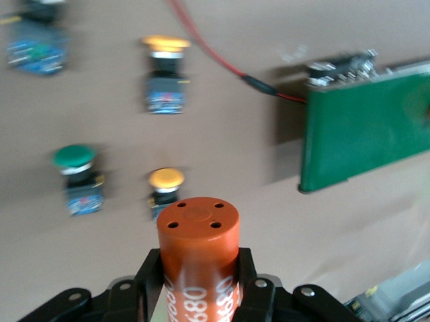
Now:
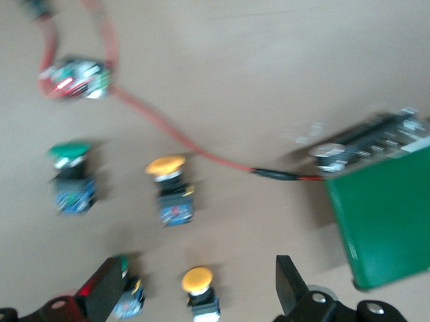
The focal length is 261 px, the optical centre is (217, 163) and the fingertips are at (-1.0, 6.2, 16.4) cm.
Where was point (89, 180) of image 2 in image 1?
[64, 35]
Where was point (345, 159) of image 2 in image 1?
[332, 76]
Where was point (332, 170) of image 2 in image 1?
[319, 84]
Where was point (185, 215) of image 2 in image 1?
[174, 105]
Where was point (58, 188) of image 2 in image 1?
[20, 31]
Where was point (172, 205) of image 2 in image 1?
[165, 90]
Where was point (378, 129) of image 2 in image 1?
[353, 61]
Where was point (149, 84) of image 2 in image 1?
out of view
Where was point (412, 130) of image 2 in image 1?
[368, 69]
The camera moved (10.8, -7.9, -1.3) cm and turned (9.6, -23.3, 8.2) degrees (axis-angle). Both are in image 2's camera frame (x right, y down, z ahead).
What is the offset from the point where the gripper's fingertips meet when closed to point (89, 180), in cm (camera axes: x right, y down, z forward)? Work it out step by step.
In image 1: (64, 35)
Lens distortion: small
Without the rotation = (64, 35) rotated by (-9.6, 23.3, -8.2) degrees = (179, 111)
Shift in x = 179 - 89 = 90 px
Pixels from centre = 179 - 217 = -38 px
Depth = (focal length · move right - pixels from centre · move ahead) / shift = (261 · 10.8 - (-38) · (-1.3)) / 90 = (2818.8 - 49.4) / 90 = 2769.4 / 90 = 30.8 cm
Right of the camera = (x - centre x) · depth / focal length = (89 - 217) · 30.8 / 261 = -15.1 cm
Down from the camera = (y - centre y) · depth / focal length = (180 - 163) · 30.8 / 261 = 2.0 cm
Offset = (right, down, depth) - fingertips = (-15.1, 2.0, 30.8) - (-1.0, 6.2, 16.4) = (-14.1, -4.2, 14.4) cm
Between the fingers? no
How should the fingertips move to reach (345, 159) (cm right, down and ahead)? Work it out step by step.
In image 1: (332, 76)
Lens distortion: small
Without the rotation = (332, 76) rotated by (-9.6, 23.3, -8.2) degrees = (468, 76)
Shift in x = 468 - 345 = 123 px
Pixels from centre = 468 - 217 = 251 px
Depth = (focal length · move right - pixels from centre · move ahead) / shift = (261 · 10.8 - 251 · (-1.3)) / 123 = (2818.8 - (-326.3)) / 123 = 3145.1 / 123 = 25.6 cm
Right of the camera = (x - centre x) · depth / focal length = (345 - 217) · 25.6 / 261 = 12.6 cm
Down from the camera = (y - centre y) · depth / focal length = (159 - 163) · 25.6 / 261 = -0.4 cm
Offset = (right, down, depth) - fingertips = (12.6, -0.4, 25.6) - (-1.0, 6.2, 16.4) = (13.6, -6.6, 9.2) cm
Between the fingers? no
